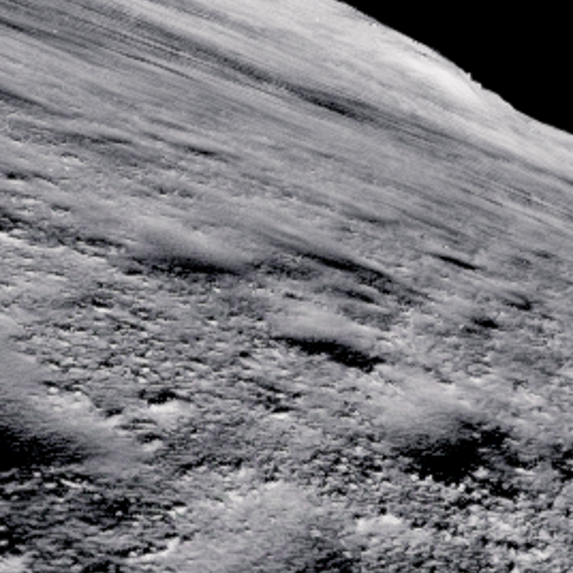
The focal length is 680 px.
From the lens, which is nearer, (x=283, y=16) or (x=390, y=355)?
(x=390, y=355)

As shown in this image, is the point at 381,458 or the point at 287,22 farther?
the point at 287,22

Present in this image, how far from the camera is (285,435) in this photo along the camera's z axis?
3081 millimetres

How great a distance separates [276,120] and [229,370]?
11293 millimetres

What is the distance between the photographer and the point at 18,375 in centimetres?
280

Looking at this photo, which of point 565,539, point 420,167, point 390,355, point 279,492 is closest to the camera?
point 279,492

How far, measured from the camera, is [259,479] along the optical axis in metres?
2.71

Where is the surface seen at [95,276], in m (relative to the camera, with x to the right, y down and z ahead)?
(-1.05, -0.05, 3.93)

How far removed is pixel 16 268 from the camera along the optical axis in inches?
145

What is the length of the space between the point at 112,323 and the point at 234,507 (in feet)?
4.40

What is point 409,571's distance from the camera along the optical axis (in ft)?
8.20

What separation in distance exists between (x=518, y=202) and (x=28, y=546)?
57.6 feet

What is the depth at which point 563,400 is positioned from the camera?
4812mm

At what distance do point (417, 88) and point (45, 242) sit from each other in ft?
221

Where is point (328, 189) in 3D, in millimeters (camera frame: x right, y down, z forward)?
(594, -1296, 9119)

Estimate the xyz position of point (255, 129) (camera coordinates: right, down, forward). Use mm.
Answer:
(-476, -2677, 11765)

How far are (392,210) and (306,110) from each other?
1045 centimetres

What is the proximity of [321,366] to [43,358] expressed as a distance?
154 centimetres

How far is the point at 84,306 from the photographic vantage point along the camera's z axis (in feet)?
11.6

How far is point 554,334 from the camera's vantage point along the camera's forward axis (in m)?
6.46

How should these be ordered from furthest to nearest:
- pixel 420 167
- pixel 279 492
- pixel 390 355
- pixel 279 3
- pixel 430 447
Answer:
pixel 279 3
pixel 420 167
pixel 390 355
pixel 430 447
pixel 279 492

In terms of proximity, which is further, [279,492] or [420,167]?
[420,167]

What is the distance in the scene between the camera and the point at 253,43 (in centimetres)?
4331
